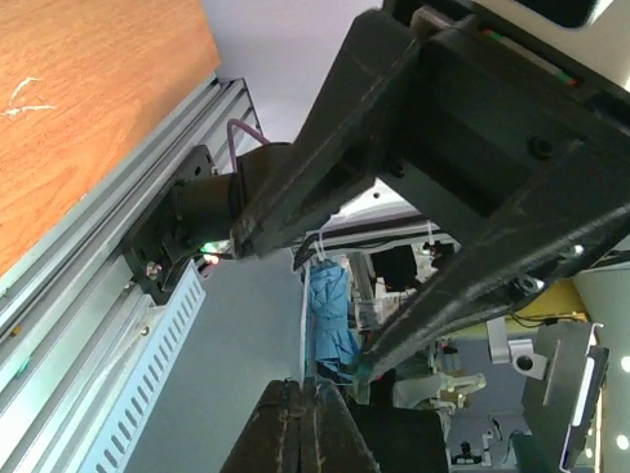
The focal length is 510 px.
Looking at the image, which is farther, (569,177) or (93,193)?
(93,193)

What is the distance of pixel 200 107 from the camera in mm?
593

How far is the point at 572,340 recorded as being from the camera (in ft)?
2.207

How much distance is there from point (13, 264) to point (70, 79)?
149 millimetres

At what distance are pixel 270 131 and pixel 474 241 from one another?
26.92 inches

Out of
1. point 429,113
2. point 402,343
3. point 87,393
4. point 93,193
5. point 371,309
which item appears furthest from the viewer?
point 371,309

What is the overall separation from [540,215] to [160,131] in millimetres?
434

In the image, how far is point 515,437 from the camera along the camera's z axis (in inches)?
138.26

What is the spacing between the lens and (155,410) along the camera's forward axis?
40.6 cm

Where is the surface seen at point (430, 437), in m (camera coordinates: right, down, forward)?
(0.343, 0.597, 1.524)

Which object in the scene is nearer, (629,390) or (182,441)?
(182,441)

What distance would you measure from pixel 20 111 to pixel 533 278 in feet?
1.027

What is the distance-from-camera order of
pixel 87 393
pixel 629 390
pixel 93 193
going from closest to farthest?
1. pixel 87 393
2. pixel 93 193
3. pixel 629 390

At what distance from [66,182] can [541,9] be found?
32.4cm

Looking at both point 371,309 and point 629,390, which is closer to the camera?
point 371,309

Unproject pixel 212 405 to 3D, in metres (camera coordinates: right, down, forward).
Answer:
(-0.102, 0.167, 0.499)

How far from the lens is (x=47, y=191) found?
328 millimetres

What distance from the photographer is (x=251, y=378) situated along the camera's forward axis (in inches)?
23.61

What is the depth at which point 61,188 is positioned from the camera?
1.117 ft

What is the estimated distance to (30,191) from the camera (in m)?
0.313

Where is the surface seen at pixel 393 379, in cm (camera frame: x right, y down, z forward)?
(45.3, 83.0, 297.4)

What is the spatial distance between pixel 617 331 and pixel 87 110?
4191 mm

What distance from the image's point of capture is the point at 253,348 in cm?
62.0
